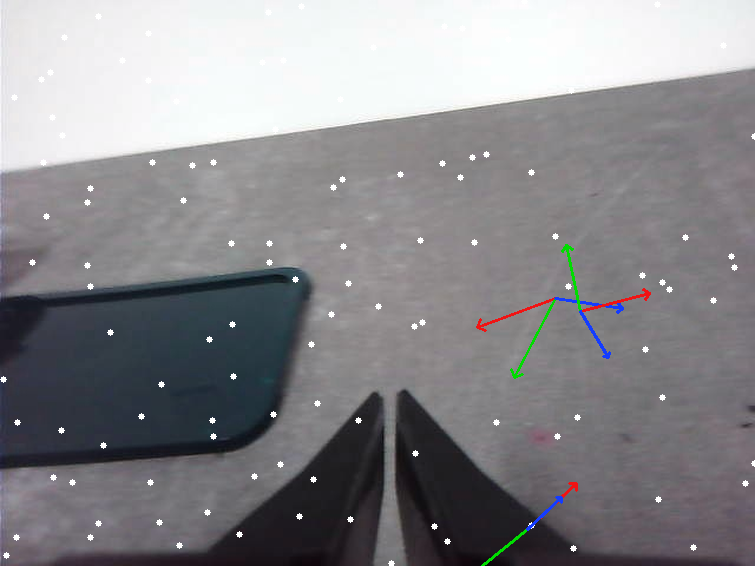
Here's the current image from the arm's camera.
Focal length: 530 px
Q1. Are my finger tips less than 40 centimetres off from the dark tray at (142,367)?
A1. yes

